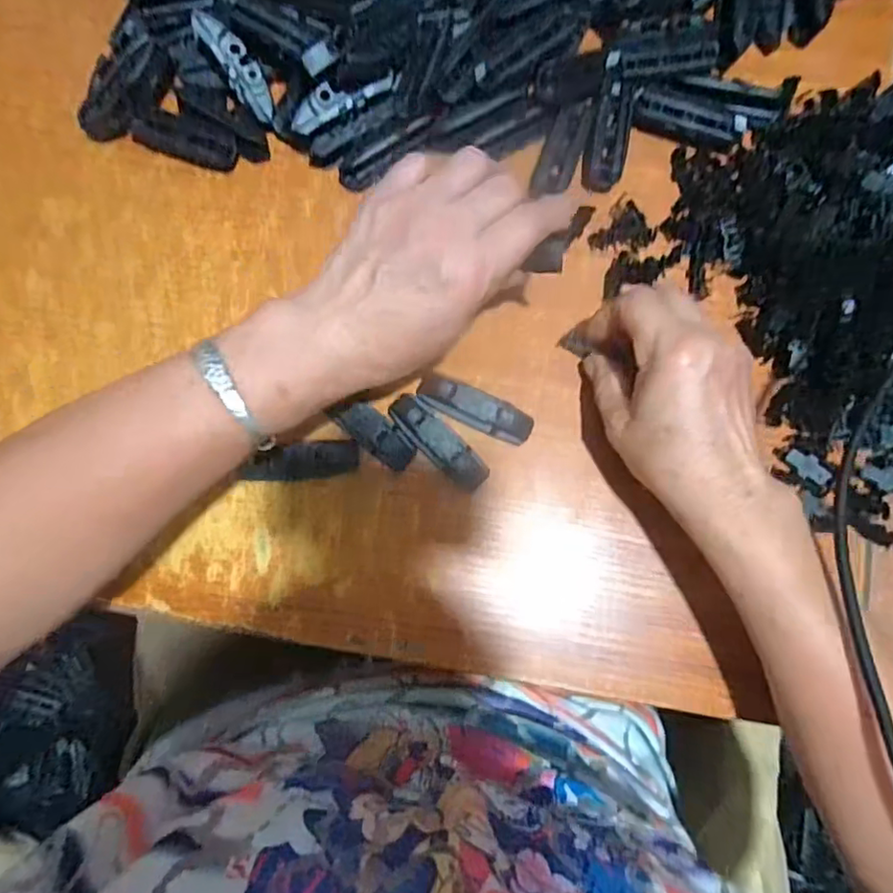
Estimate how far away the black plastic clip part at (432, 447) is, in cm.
36.5
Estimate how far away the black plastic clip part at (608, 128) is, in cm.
38.4
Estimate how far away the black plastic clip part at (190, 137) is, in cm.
39.2
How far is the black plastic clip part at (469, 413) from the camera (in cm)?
36.8
